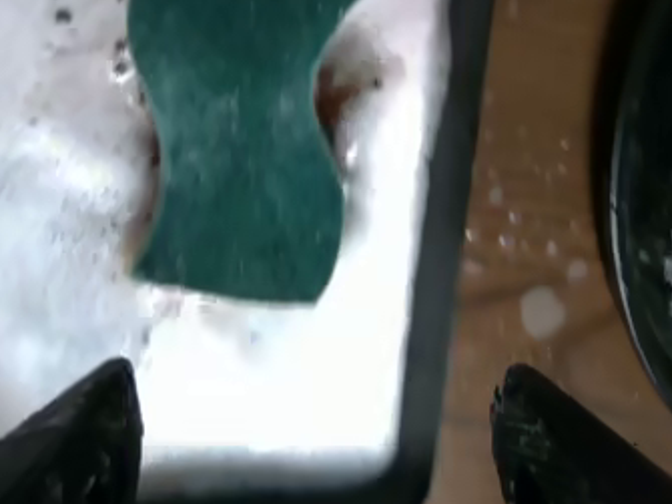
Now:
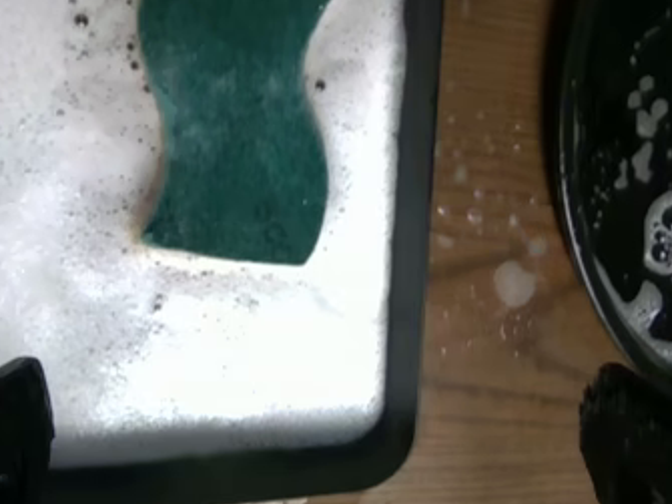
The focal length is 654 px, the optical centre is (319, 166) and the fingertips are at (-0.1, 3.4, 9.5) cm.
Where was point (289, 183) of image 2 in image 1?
[301, 217]
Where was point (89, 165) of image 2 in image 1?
[70, 179]
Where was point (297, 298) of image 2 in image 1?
[307, 330]
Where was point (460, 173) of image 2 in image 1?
[495, 195]
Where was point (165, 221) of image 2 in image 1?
[159, 256]
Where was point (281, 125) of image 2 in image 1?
[292, 153]
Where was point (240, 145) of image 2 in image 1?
[245, 175]
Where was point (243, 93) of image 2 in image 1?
[248, 116]
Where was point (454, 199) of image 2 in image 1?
[486, 223]
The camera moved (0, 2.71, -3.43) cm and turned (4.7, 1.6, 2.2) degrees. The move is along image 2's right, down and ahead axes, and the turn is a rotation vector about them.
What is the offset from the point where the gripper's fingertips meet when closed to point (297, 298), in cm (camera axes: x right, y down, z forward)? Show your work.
Match in image 1: (307, 330)
Lens distortion: small
Without the rotation = (307, 330) rotated by (-4.7, -1.6, -2.2) degrees = (296, 389)
Shift in y = 389 - 298 = 91 px
Pixels from centre = 389 - 166 = 223 px
Depth = (focal length * move down - pixels from centre * move ahead) / shift = (654 * 2.71 - 223 * (-3.43)) / 91 = (1772.34 - (-764.89)) / 91 = 2537.23 / 91 = 27.9 cm
Right of the camera = (x - centre x) * depth / focal length = (297 - 319) * 27.9 / 654 = -0.9 cm
Down from the camera = (y - centre y) * depth / focal length = (298 - 166) * 27.9 / 654 = 5.6 cm
From the fingertips = (right, down, depth) - fingertips = (-0.9, 5.6, 27.9) - (-0.1, 3.4, 9.5) = (-0.8, 2.2, 18.4) cm
Between the fingers? no
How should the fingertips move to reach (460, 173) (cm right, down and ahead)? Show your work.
Match in image 1: (495, 195)
Lens distortion: small
Without the rotation = (495, 195) rotated by (-4.7, -1.6, -2.2) degrees = (479, 242)
Shift in y = 242 - 173 = 69 px
Pixels from centre = 242 - 166 = 76 px
Depth = (focal length * move down - pixels from centre * move ahead) / shift = (654 * 2.71 - 76 * (-3.43)) / 69 = (1772.34 - (-260.68)) / 69 = 2033.02 / 69 = 29.5 cm
Right of the camera = (x - centre x) * depth / focal length = (460 - 319) * 29.5 / 654 = 6.4 cm
Down from the camera = (y - centre y) * depth / focal length = (173 - 166) * 29.5 / 654 = 0.3 cm
From the fingertips = (right, down, depth) - fingertips = (6.4, 0.3, 29.5) - (-0.1, 3.4, 9.5) = (6.5, -3.1, 20.0) cm
Between the fingers? no
